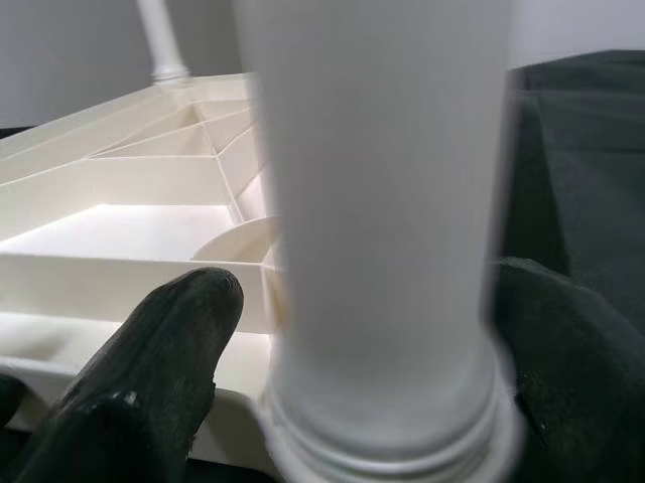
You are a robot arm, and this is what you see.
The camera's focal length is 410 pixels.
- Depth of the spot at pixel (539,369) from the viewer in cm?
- 7.2 cm
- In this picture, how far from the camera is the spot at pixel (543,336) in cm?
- 7.1 cm
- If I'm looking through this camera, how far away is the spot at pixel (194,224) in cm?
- 22.5 cm
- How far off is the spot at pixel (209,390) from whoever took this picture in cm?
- 7.9 cm
